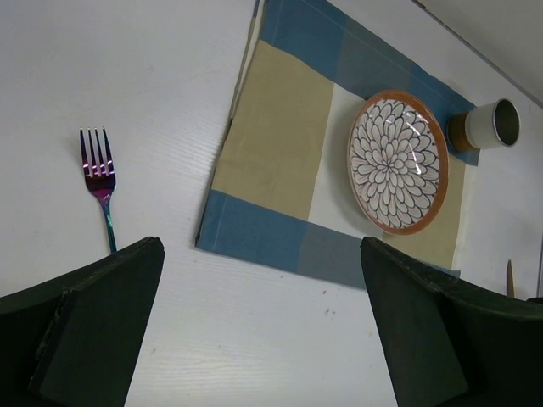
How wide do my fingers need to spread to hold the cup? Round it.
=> 7 cm or so.
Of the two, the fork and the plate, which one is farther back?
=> The more distant is the plate.
